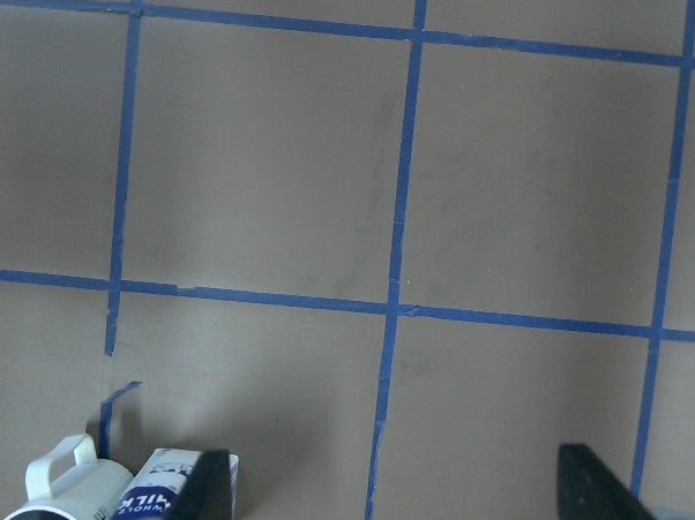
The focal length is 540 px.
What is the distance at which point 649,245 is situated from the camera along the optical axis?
1.563 ft

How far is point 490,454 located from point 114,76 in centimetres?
47.2

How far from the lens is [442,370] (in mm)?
481

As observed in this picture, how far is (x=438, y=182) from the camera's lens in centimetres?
47.3

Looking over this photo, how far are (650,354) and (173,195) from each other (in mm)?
449

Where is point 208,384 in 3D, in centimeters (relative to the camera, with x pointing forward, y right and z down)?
(48.1, -12.5, 11.2)

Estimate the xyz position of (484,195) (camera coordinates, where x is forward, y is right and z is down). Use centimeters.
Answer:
(47.4, 12.1, -5.7)

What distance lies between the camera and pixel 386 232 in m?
0.47

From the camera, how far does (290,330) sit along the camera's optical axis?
479 mm

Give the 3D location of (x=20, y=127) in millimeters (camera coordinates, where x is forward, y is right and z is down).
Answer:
(469, -285, -116)

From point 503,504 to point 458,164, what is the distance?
31.2 centimetres

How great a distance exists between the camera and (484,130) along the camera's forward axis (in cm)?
47.1

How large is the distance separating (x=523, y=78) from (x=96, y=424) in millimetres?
488

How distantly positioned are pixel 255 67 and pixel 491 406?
36.5 cm

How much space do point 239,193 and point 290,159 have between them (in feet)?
0.17

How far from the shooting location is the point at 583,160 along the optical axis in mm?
472

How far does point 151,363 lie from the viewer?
1.575ft

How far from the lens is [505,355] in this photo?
480mm
